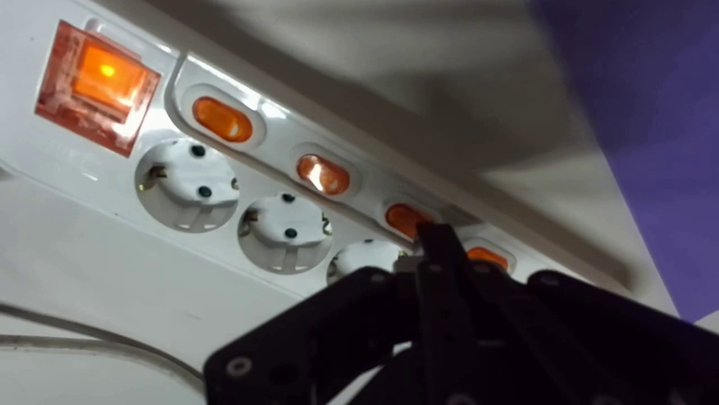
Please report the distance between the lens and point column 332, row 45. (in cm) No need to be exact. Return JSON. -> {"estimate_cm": 17}
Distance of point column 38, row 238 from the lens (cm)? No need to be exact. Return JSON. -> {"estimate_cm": 21}
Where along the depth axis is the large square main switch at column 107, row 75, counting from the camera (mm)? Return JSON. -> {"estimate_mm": 140}
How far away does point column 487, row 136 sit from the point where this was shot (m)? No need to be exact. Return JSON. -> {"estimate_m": 0.20}
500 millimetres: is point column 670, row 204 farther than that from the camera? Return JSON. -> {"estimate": false}
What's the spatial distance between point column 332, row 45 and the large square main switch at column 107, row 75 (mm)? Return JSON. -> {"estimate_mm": 85}
